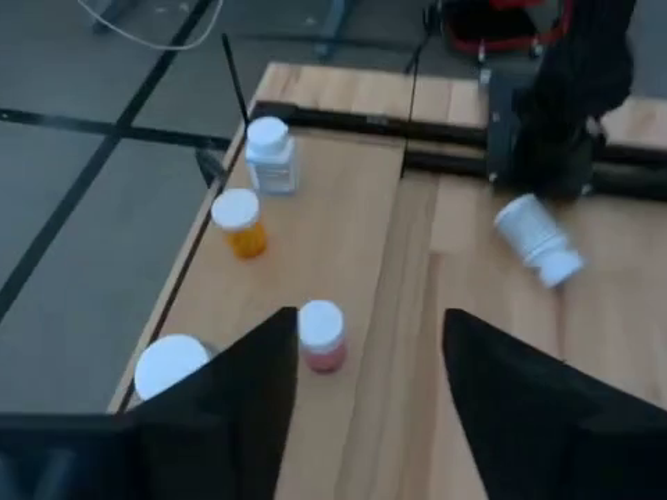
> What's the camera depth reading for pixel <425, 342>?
about 46 centimeters
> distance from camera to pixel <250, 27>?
about 229 centimeters
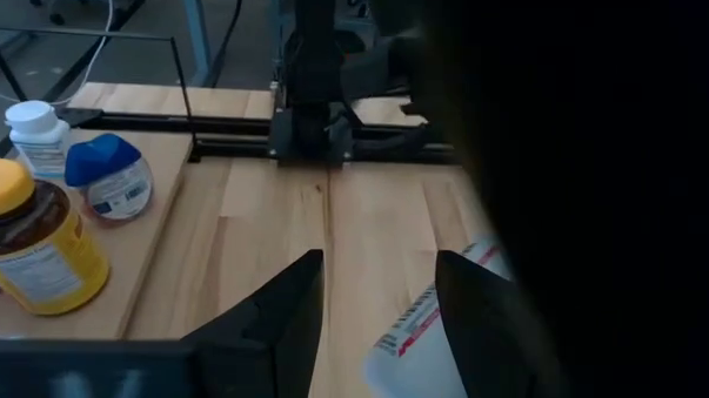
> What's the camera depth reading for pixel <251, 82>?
about 230 centimeters
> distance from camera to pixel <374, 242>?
about 48 centimeters
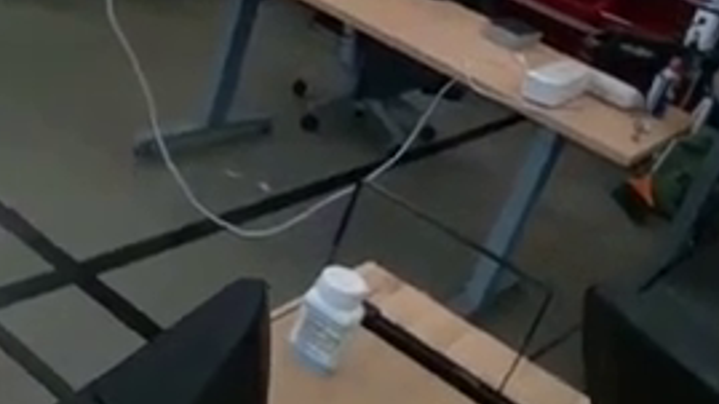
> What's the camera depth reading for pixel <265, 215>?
about 293 centimeters
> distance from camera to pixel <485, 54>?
about 254 centimeters
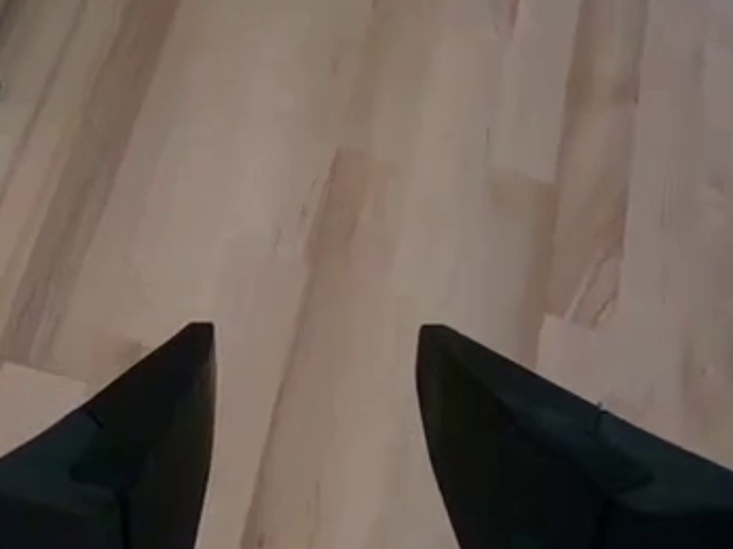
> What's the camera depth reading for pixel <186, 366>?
about 9 centimeters
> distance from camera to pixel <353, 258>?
about 38 centimeters
